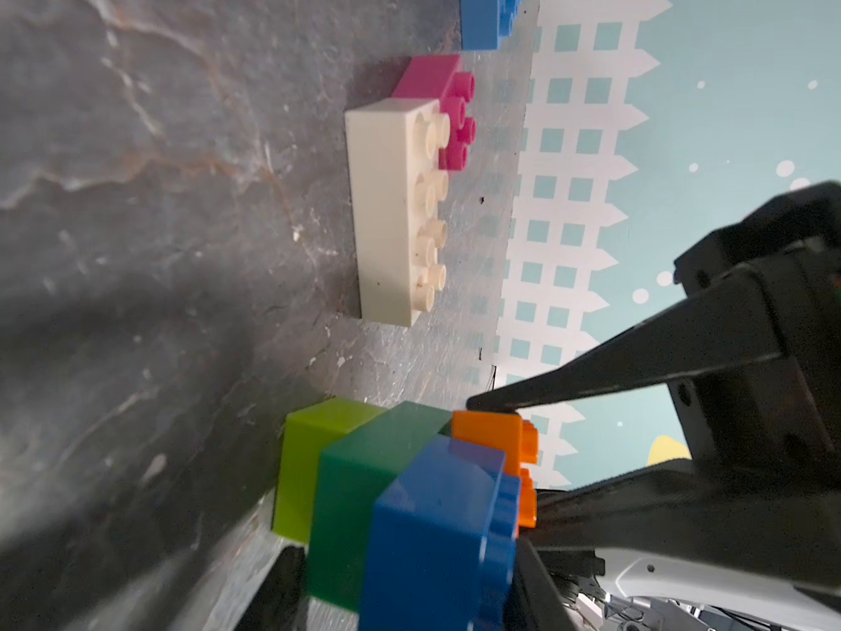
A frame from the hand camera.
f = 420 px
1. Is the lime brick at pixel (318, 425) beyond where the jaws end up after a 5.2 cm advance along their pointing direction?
no
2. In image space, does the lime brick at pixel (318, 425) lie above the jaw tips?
yes
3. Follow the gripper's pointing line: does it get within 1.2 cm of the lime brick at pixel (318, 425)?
no
